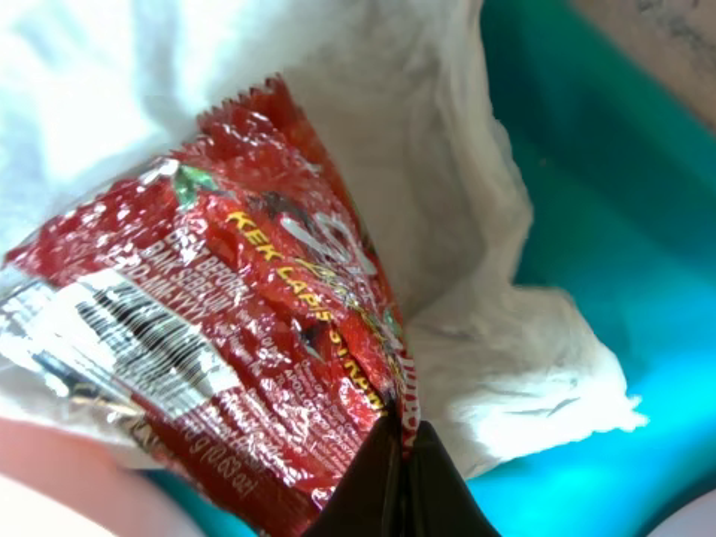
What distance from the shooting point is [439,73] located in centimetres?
7.3

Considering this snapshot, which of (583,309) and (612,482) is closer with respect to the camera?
(583,309)

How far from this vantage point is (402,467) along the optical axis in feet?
0.249

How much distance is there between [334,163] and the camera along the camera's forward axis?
0.082 meters

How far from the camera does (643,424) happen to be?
0.106 meters

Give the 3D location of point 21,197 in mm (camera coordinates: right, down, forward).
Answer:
(-53, -11, 82)

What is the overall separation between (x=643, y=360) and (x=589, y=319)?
0.058 ft

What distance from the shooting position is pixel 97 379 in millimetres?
92

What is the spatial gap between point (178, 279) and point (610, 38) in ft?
0.261

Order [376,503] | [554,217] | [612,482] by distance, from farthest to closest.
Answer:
1. [612,482]
2. [554,217]
3. [376,503]

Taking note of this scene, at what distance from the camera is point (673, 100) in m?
0.074

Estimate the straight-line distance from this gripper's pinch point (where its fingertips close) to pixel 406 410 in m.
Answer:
0.010

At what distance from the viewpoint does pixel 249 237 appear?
0.262ft

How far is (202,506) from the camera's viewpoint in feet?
0.388

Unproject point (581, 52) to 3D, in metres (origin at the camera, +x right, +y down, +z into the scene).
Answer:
(0.034, -0.033, 0.072)

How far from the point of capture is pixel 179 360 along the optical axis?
0.090 meters

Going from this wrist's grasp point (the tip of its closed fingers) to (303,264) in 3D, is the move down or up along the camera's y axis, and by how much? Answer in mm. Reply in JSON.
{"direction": "up", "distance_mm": 35}

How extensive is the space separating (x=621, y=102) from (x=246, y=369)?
7.9cm

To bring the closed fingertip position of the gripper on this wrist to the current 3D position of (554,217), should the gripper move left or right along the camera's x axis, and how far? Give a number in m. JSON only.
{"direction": "right", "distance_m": 0.027}

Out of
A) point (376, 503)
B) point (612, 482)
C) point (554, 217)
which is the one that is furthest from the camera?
point (612, 482)

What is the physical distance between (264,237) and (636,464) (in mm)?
105

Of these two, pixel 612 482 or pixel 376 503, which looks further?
pixel 612 482

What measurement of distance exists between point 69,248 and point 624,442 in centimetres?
12.2

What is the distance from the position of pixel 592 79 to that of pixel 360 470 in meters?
0.070

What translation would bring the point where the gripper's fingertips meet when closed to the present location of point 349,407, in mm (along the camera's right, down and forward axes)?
(-10, -7, -2)

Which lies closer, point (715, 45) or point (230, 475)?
point (715, 45)

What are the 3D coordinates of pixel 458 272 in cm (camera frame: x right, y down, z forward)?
(1.9, 0.1, 8.8)
